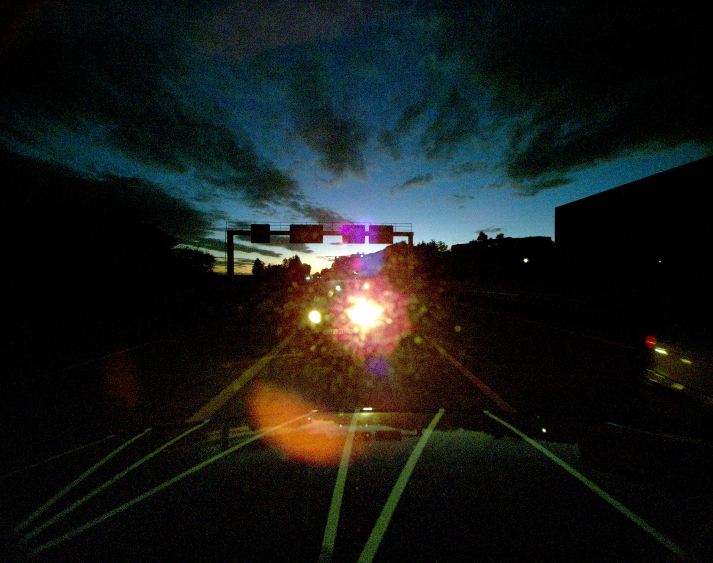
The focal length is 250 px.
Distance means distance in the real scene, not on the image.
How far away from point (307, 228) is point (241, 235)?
7.76 meters

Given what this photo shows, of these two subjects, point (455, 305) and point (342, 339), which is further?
point (455, 305)

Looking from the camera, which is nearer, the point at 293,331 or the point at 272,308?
the point at 293,331

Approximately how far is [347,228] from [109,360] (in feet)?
87.5

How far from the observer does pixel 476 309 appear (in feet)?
38.1

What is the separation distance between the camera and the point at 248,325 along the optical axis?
30.7 feet

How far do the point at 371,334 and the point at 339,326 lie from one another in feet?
2.50

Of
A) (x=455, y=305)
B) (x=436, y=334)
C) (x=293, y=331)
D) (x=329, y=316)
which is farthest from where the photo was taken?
(x=455, y=305)

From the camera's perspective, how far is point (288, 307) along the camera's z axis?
15.1 meters

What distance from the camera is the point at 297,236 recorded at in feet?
99.4

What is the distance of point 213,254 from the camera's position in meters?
28.4

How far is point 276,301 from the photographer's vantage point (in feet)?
63.7

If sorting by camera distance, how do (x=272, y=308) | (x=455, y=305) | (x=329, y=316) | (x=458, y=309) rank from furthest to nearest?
(x=272, y=308), (x=455, y=305), (x=458, y=309), (x=329, y=316)

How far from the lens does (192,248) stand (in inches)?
1028

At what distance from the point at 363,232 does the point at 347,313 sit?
25169 mm

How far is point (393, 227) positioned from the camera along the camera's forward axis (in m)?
30.7

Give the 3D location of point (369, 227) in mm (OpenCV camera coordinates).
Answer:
(1460, -6924, 30566)

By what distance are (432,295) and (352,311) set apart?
15317mm

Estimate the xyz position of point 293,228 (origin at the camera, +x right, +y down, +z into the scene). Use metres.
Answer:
(-7.75, -6.80, 30.25)

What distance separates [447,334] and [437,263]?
53603 mm

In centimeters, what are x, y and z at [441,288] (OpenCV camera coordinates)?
(577, 30, 1735)

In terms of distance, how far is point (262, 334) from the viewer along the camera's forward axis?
787 centimetres

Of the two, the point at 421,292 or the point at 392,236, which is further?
the point at 392,236
